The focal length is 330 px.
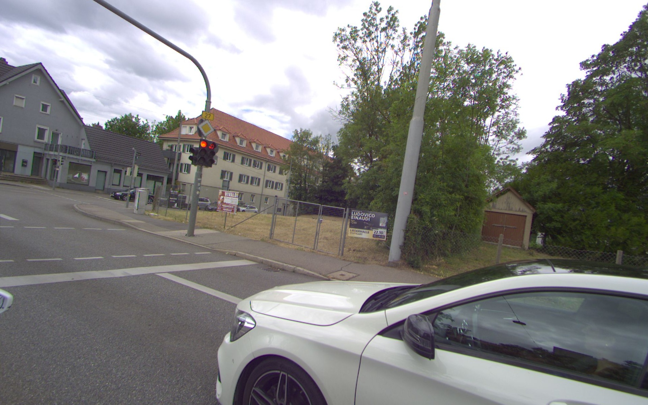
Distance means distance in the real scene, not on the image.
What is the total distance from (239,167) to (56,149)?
24378 mm

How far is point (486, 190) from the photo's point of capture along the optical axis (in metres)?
13.7

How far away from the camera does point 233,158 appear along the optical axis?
53323mm

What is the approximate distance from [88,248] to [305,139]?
127ft

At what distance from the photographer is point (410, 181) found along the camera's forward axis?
947 centimetres

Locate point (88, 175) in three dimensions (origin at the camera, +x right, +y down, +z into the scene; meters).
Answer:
(-25.93, -3.79, 36.47)

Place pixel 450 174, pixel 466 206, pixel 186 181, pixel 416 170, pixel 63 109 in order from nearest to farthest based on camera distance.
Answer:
1. pixel 416 170
2. pixel 450 174
3. pixel 466 206
4. pixel 63 109
5. pixel 186 181

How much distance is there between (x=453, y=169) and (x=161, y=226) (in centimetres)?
1112

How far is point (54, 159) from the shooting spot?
3111cm

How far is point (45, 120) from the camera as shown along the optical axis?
35.7m

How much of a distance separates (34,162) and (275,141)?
3836 cm

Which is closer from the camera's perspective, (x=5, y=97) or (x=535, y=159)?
(x=535, y=159)

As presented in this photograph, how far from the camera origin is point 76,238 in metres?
8.58

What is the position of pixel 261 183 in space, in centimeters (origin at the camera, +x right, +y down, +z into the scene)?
(-1155, -483, 5990)

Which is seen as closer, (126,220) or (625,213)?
(126,220)

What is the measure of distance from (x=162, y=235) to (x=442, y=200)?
9225 millimetres

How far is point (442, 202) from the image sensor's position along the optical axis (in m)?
10.2

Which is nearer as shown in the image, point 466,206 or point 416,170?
point 416,170

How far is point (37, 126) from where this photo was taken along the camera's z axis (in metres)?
35.2

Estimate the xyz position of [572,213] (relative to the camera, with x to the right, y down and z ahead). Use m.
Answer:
(14.44, 0.13, 19.45)

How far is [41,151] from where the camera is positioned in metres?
35.7

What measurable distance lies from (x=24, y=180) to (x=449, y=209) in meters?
41.4

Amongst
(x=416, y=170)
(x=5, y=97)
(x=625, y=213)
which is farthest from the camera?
(x=5, y=97)
